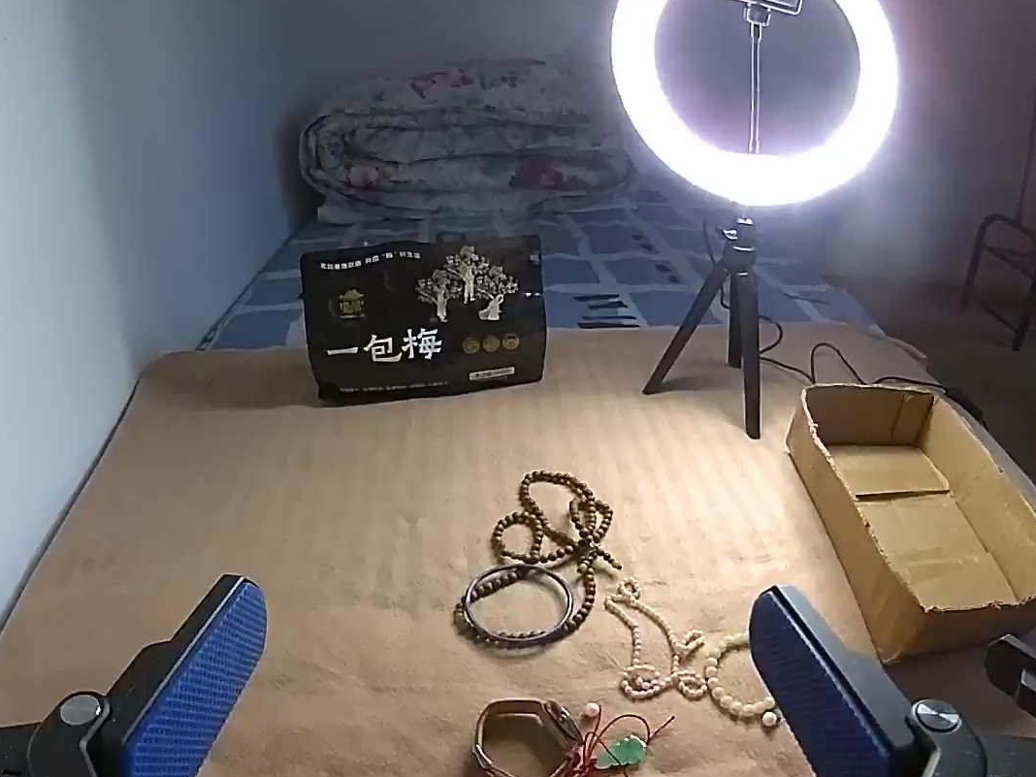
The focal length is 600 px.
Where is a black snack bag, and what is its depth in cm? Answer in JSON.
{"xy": [422, 318], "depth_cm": 57.0}
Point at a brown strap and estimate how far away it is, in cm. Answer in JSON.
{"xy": [519, 745], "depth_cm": 29.8}
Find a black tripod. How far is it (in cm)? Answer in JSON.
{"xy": [741, 289], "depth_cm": 51.8}
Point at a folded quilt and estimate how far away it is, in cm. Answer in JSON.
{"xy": [461, 134], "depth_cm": 111.9}
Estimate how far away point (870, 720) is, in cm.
6.4
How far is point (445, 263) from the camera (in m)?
0.56
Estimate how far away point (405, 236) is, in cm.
110.2
